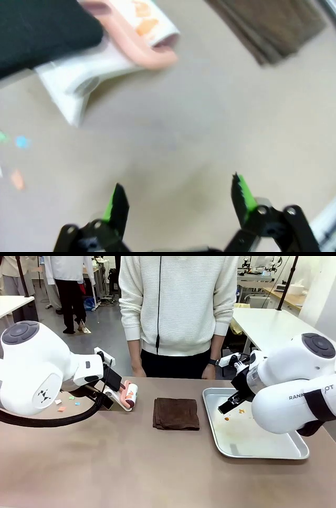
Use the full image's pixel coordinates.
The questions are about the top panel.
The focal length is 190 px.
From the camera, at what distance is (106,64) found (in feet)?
0.402

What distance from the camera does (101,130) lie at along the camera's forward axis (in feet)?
0.664

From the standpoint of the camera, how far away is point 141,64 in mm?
136

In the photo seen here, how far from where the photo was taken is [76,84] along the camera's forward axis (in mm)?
114

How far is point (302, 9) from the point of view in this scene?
19.8 cm

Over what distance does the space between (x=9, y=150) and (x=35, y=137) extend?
5.7 cm

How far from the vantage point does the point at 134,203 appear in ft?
0.693

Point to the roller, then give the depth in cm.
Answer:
(131,44), 12.9 cm

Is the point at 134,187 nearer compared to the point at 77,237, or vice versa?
the point at 77,237

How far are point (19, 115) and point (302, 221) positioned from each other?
0.302 m

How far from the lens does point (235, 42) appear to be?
20.4 cm

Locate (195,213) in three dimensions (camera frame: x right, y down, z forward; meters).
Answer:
(0.029, 0.095, 0.218)

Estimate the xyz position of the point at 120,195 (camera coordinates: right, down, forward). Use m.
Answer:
(-0.037, 0.042, 0.127)

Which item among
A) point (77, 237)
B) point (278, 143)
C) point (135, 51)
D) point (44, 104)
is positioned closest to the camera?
point (77, 237)

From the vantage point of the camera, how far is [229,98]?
20.9 cm

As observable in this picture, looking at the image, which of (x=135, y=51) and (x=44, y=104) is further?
(x=44, y=104)

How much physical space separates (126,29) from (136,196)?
6.82 inches

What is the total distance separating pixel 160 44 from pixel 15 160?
23.6 cm
